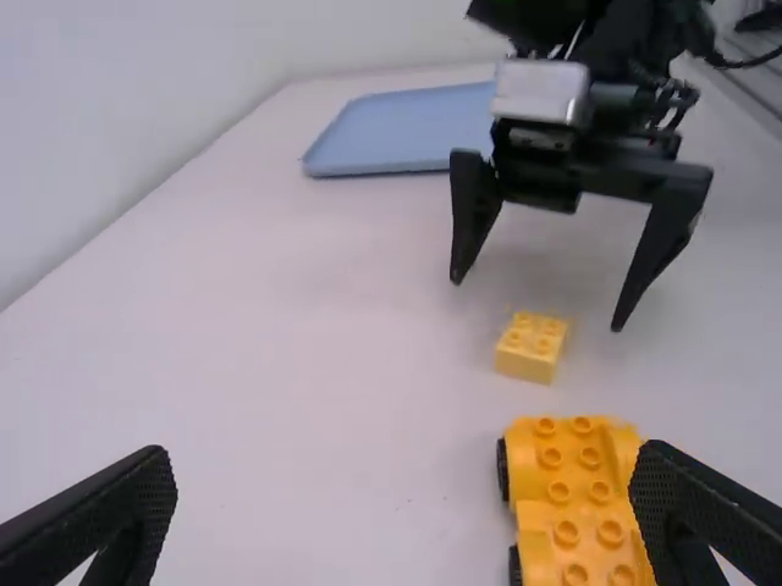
Along the gripper's pointing direction, would the yellow block at [530, 344] lie beyond a 30 cm advance? Return a boolean.
=> false
does the tool need to go right to center on the yellow block at [530, 344]
Return a boolean.
=> true
